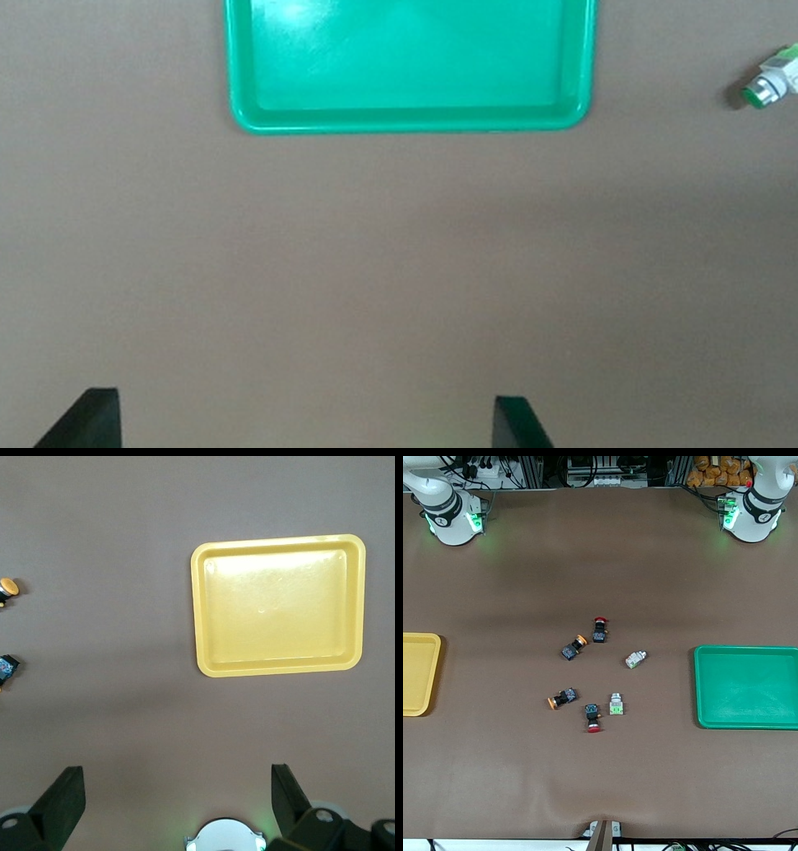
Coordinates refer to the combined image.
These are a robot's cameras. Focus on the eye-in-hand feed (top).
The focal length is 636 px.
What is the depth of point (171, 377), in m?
0.71
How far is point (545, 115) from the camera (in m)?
0.60
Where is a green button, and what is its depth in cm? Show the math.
Pixel: (781, 75)
Endpoints: (770, 56), (795, 93)
Span in pixels = √((795 - 770)² + (93 - 56)²) = 45 px
Actual span ≈ 4.1 cm
Depth = focal length · actual span / span in pixels = 636 · 4.1 / 45 = 57.9 cm
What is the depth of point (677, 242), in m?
0.64
